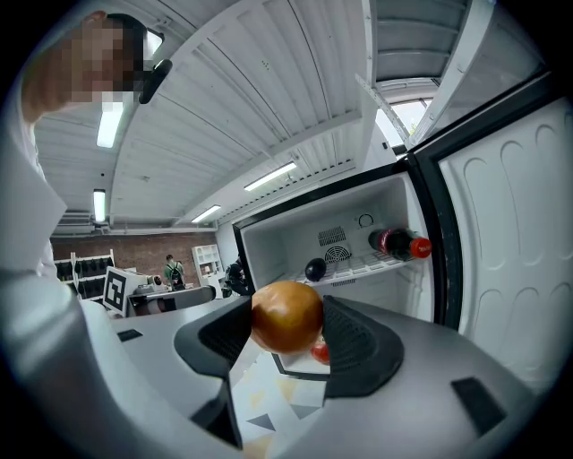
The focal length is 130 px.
### how far away is pixel column 226, row 260 from the camera in this shot
1. 15.2 ft 2. 8.8 ft
1

### how far away is pixel column 259, row 202 from the camera in this shot
1. 4.9 ft 2. 14.3 ft 3. 8.4 ft 4. 24.2 ft
2

### how far away is pixel column 175, row 167 from the camera in this shot
1. 3.9 ft 2. 2.5 ft 3. 6.0 ft
3

